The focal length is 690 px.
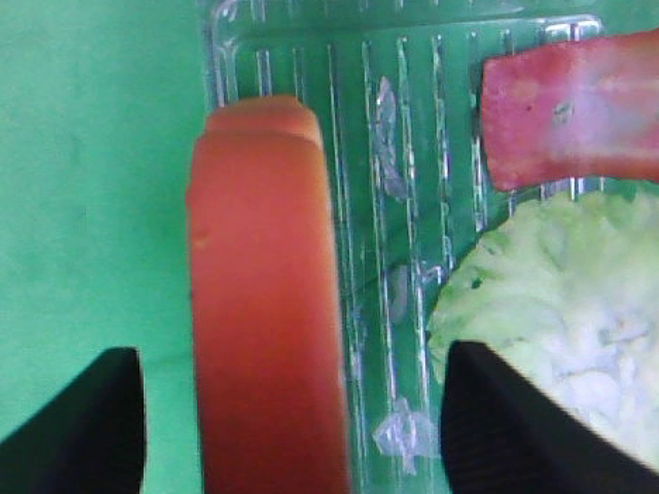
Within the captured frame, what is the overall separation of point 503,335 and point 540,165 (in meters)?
0.056

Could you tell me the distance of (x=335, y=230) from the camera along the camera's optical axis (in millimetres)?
223

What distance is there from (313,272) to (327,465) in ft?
0.089

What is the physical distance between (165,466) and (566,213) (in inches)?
5.84

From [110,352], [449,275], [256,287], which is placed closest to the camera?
[256,287]

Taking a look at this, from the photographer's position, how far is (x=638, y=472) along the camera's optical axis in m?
0.082

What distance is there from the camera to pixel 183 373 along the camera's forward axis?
0.725 feet

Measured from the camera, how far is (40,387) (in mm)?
214

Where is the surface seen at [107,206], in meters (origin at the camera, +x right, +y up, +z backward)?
(-0.067, 0.012, -0.208)

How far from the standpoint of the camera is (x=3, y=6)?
0.193 meters

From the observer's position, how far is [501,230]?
22.5 centimetres

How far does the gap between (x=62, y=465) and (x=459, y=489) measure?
6.3 centimetres

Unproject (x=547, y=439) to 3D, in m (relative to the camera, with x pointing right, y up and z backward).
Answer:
(0.026, -0.023, -0.089)

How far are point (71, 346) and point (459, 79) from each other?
0.146 metres

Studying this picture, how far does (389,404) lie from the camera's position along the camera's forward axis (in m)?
0.233

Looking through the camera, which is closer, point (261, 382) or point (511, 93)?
point (261, 382)

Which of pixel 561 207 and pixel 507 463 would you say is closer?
pixel 507 463

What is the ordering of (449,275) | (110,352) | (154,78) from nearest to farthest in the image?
1. (110,352)
2. (154,78)
3. (449,275)

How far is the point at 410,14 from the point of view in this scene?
0.692 feet

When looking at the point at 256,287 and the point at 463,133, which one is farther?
the point at 463,133

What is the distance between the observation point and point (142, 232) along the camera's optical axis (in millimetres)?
211

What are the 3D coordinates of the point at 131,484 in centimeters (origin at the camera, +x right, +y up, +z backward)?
(-3.1, -3.8, -11.1)
